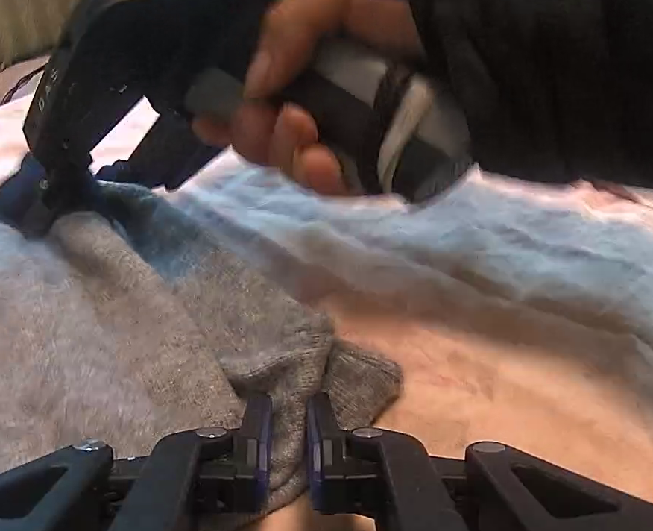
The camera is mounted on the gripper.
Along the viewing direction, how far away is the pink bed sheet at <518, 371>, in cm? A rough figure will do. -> 19
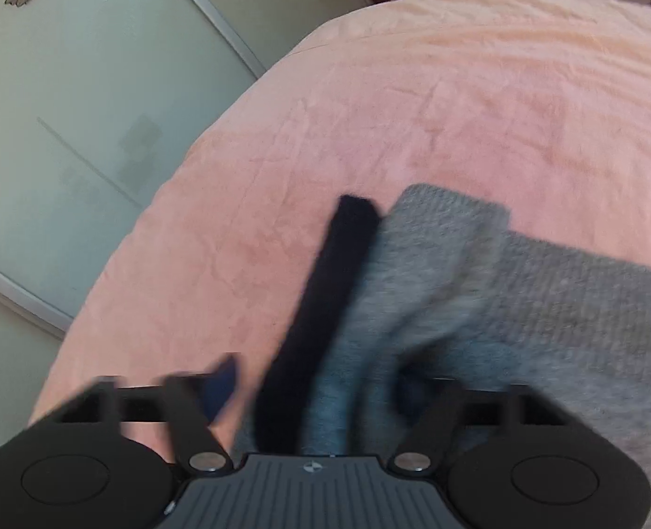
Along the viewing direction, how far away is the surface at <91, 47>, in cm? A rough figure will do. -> 49
